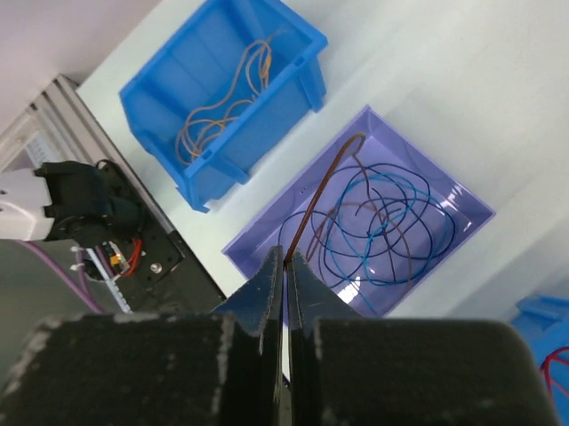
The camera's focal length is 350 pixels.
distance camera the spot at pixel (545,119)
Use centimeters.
38.5
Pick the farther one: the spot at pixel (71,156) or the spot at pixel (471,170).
spot at pixel (71,156)
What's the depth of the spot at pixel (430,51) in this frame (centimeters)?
43.1
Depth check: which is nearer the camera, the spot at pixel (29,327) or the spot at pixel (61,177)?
spot at pixel (61,177)
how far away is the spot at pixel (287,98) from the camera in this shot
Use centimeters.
39.3
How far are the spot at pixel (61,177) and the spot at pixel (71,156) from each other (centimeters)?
21.7
